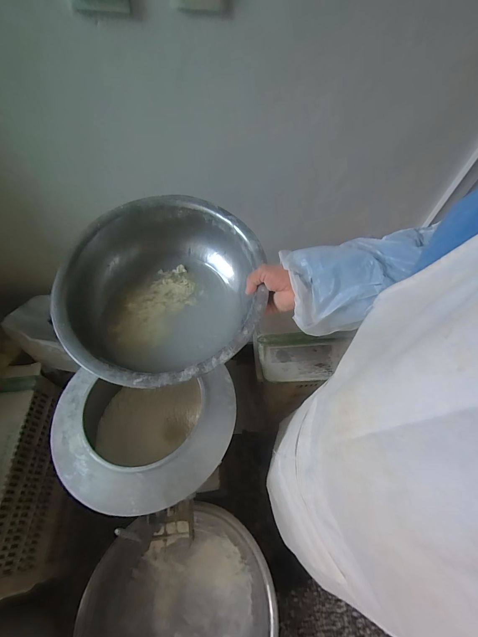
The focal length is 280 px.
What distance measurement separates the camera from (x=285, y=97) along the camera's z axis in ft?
1.797

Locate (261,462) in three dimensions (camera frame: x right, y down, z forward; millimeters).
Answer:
(94, 608, 1169)

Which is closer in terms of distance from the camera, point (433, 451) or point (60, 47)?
point (433, 451)

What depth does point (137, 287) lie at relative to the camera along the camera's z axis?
537 mm

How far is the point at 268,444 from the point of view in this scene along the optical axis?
121.0 centimetres

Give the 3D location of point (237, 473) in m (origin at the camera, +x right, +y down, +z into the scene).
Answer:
(-0.006, 0.635, 1.133)

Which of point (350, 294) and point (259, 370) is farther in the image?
point (259, 370)

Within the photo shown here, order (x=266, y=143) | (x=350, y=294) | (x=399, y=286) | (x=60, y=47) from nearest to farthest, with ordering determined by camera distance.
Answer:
1. (x=399, y=286)
2. (x=350, y=294)
3. (x=60, y=47)
4. (x=266, y=143)

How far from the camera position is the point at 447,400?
0.488 ft

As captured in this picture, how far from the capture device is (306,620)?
90.6 cm

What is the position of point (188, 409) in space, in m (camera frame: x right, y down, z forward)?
(-0.136, 0.245, 0.743)

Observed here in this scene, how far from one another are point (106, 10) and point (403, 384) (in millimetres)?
588

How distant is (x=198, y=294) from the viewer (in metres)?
0.533

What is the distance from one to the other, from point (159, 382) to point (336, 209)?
2.146 ft

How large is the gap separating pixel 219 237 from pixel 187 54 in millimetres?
297

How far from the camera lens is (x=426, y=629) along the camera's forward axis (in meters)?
0.156

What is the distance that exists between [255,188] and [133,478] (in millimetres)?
690

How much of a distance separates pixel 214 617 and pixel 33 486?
2.366 ft

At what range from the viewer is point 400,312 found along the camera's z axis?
0.788ft

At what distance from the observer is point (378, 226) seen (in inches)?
30.85

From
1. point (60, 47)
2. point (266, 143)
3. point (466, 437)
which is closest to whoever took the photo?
point (466, 437)

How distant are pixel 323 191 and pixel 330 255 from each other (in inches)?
16.80

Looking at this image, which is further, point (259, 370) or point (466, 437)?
point (259, 370)
